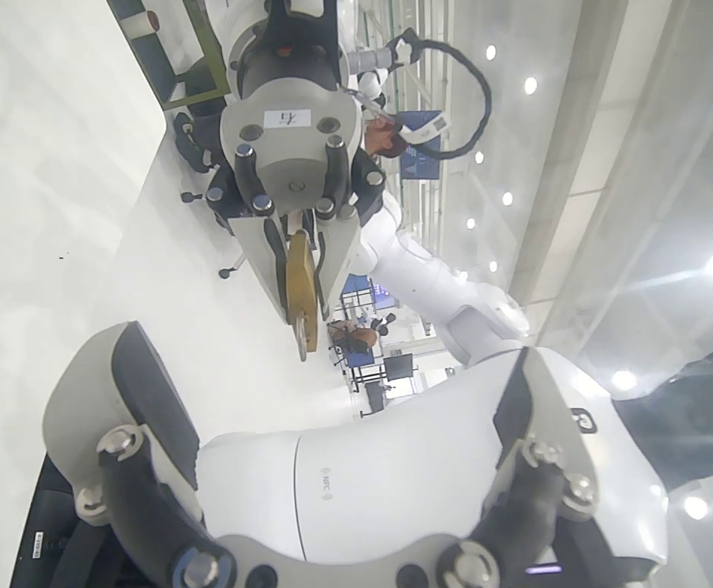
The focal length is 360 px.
How far back from the lens is the surface at (519, 548)? Reply in plain English.
About 5.8cm.

Need the farther of the surface at (454, 453) and the key located at (306, 337) from the camera. Reply in plain English.
I'd go with the surface at (454, 453).

Estimate the distance that separates the surface at (519, 548) and the key located at (306, 337). Reply in plain English.
Best guess: 10.9cm.

Between the surface at (441, 221) and the surface at (97, 374), what's closest to the camera? Reply in plain English.
It looks like the surface at (97, 374) is nearer.

Say the depth of the surface at (19, 17). Reply in plain English.
It's about 31.9cm away.

Straight-line distance, the surface at (229, 383) to the surface at (454, 453)? Reply in plain English.
Estimated: 192.4cm.

